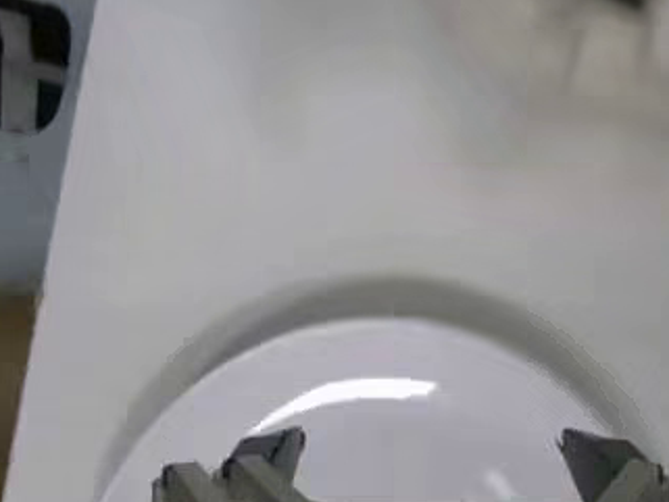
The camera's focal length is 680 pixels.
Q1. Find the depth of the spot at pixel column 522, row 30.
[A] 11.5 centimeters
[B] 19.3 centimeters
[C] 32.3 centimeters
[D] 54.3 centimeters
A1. C

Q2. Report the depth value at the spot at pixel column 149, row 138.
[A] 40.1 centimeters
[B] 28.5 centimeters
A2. A

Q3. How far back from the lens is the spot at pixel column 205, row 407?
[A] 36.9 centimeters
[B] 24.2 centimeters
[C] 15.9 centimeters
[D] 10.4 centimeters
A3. A

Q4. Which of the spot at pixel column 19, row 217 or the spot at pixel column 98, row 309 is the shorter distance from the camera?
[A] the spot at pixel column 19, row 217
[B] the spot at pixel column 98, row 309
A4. B

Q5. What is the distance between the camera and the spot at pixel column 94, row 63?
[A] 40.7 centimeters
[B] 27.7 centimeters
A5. A

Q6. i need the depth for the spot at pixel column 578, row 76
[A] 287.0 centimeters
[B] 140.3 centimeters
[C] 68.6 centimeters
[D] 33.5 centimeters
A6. D

